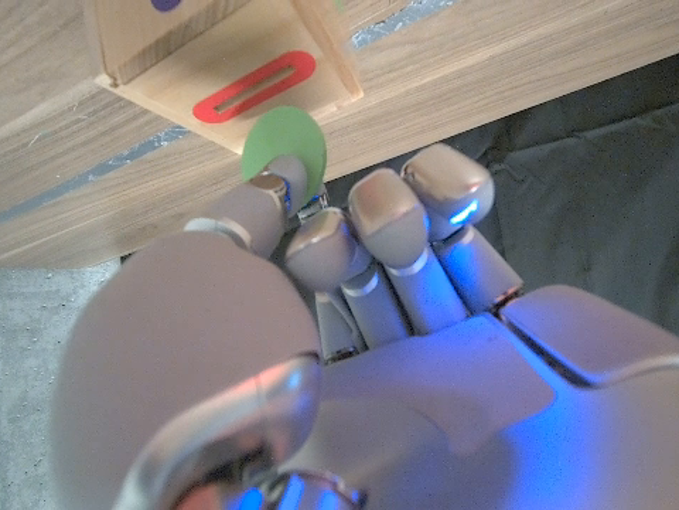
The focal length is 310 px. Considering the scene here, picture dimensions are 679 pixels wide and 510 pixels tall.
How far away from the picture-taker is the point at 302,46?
139mm

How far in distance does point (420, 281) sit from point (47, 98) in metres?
0.310

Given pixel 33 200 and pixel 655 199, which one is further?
pixel 655 199

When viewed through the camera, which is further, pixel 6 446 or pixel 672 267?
pixel 6 446

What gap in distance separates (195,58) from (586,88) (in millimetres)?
556

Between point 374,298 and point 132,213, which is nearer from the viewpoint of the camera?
point 374,298

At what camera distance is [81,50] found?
21.7 centimetres

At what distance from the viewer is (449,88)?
0.365 metres

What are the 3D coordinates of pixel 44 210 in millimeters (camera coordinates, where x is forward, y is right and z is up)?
(405, -364, 50)

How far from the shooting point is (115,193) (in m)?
0.408

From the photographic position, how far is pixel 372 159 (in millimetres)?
501

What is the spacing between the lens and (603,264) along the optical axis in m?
0.450

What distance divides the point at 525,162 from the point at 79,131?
54.9cm

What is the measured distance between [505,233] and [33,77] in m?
0.540

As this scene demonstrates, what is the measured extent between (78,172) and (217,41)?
0.315 m

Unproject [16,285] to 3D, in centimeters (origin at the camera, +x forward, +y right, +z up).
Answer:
(60.8, -60.0, -5.3)

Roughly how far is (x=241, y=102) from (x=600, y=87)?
1.782 feet

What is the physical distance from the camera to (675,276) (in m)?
0.429

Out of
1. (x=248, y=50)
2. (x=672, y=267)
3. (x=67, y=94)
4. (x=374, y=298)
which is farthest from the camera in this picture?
(x=672, y=267)

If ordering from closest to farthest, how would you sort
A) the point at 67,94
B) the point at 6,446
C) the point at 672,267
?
1. the point at 67,94
2. the point at 672,267
3. the point at 6,446

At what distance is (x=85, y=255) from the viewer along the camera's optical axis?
0.608 metres

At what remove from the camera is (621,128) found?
446mm

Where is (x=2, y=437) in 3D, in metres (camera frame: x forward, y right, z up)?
(0.543, -0.563, -0.280)
